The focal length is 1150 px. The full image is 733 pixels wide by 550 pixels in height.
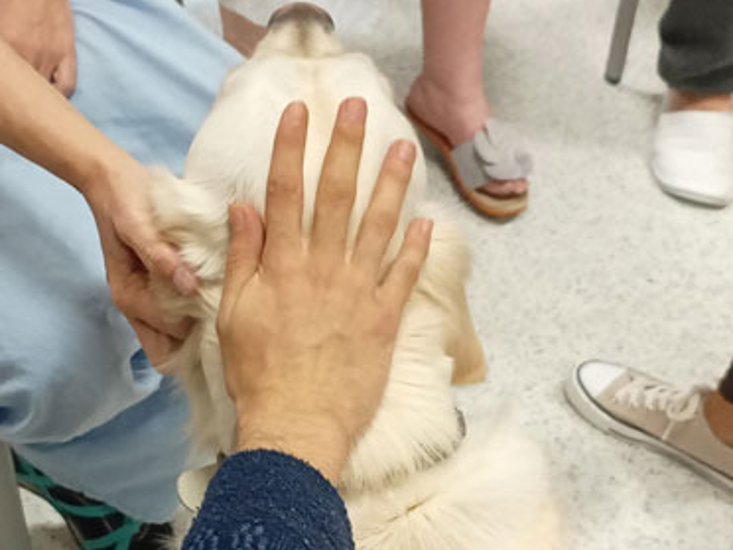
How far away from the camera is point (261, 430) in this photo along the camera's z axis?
0.62m

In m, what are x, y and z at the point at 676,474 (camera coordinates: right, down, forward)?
(0.38, 0.25, 1.42)

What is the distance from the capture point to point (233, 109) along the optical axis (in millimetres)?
749

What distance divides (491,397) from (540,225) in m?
0.37

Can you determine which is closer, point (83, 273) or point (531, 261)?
point (83, 273)

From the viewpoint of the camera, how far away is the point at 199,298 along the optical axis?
0.73 m

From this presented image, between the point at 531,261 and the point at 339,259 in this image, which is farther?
the point at 531,261

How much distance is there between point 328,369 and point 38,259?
339 millimetres

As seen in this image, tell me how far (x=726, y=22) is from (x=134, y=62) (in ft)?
3.69

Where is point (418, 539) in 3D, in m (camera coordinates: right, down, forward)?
(0.03, 0.17, 0.73)

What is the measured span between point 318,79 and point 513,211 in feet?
3.33

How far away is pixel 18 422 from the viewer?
2.96ft

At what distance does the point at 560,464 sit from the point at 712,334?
331 millimetres

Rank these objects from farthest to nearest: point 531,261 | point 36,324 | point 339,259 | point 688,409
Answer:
point 531,261 > point 688,409 > point 36,324 > point 339,259

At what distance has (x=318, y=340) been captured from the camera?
665mm

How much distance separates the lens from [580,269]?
5.54 feet

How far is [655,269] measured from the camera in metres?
1.70

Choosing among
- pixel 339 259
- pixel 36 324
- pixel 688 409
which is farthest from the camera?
pixel 688 409

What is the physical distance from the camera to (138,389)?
944 mm

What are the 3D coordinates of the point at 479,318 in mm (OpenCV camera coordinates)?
(155, 61, 1595)

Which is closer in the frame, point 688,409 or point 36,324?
point 36,324

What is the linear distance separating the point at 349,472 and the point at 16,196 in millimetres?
376

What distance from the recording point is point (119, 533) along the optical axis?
1229 millimetres
